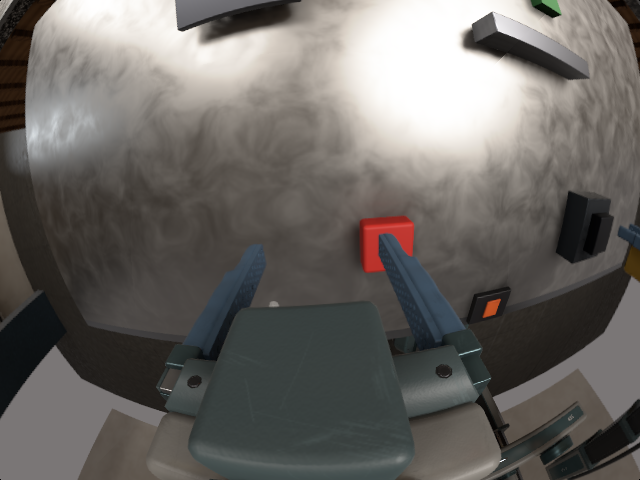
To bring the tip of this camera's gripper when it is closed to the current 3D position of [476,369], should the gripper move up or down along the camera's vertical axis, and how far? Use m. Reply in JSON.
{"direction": "down", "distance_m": 0.034}

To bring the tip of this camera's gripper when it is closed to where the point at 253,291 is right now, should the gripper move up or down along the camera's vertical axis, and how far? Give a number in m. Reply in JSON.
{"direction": "down", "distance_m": 0.024}

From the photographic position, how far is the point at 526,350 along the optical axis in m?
1.715

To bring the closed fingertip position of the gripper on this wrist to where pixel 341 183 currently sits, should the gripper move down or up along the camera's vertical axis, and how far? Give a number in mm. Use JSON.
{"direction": "up", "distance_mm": 70}

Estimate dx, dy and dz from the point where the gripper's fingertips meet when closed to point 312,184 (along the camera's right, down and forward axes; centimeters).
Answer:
(-0.9, -6.9, 9.5)

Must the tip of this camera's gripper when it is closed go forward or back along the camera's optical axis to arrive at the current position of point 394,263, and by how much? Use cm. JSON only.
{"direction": "back", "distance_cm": 4.3}

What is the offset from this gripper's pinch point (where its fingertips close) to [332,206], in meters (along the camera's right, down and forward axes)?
(0.014, -0.045, 0.105)

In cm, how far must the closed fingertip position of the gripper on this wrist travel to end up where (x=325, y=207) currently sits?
11.5

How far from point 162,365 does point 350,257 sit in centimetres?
241.6

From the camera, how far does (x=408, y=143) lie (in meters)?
0.243

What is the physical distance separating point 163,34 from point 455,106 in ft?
1.237

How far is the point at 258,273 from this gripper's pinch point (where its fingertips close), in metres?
0.047

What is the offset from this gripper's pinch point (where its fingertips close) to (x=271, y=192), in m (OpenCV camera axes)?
(-0.056, -0.061, 0.099)

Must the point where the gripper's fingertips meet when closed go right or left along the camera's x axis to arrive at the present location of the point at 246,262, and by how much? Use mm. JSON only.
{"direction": "left", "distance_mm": 45}

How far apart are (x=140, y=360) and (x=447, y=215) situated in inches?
109.15

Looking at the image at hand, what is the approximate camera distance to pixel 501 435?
53.2cm

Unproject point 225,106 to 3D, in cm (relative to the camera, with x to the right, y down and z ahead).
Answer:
(-10.6, -15.0, 22.7)

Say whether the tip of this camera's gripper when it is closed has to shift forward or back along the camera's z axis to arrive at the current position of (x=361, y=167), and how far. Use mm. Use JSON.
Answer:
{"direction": "forward", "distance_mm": 87}

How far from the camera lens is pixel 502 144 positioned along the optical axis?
0.235 m

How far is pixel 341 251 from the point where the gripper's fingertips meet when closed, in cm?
13.1
